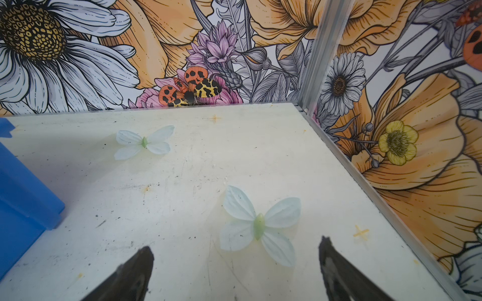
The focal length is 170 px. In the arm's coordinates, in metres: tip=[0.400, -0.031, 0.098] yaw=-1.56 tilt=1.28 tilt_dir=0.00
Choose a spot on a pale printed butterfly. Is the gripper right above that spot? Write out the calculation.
Pale printed butterfly: pixel (259, 226)
Going straight down, the gripper lands at: (232, 290)
Gap right in the picture: about 0.032 m
Gap up in the picture: about 0.058 m
Picture right, in the arm's axes = (cos(yaw), sin(yaw)) = (cos(-1.56), sin(-1.56)) = (0.011, -1.000)
Picture up, in the arm's axes = (-sin(yaw), cos(yaw)) = (1.000, 0.011)
Move = gap right * picture right + gap up * picture up = 0.032 * (0.011, -1.000) + 0.058 * (1.000, 0.011) = (0.058, -0.031) m
Goal = tip + move = (0.400, -0.031) + (0.058, -0.031) = (0.458, -0.062) m
Length of the move = sqrt(0.058^2 + (-0.031)^2) = 0.066 m
Lined up (within 0.02 m)? 0.066 >= 0.02, so no
